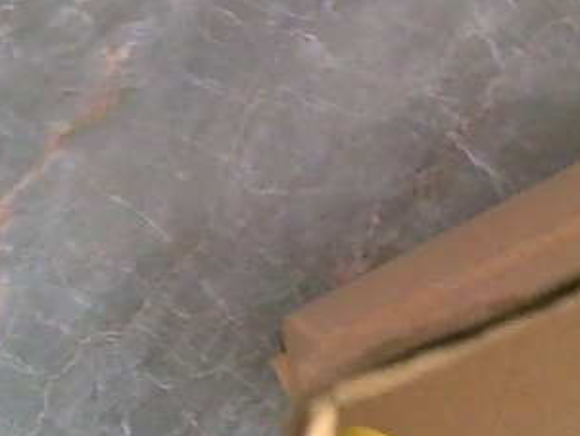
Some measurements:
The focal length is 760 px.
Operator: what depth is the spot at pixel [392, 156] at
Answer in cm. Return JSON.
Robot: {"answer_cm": 24.9}
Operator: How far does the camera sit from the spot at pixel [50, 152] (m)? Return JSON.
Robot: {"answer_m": 0.234}
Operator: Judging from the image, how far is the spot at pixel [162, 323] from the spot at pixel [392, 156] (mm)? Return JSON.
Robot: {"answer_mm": 92}
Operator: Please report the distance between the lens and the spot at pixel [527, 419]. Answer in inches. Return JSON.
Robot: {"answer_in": 9.5}
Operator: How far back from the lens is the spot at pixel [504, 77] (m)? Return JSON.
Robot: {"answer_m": 0.257}
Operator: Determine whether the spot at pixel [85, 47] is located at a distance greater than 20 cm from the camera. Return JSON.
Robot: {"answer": true}
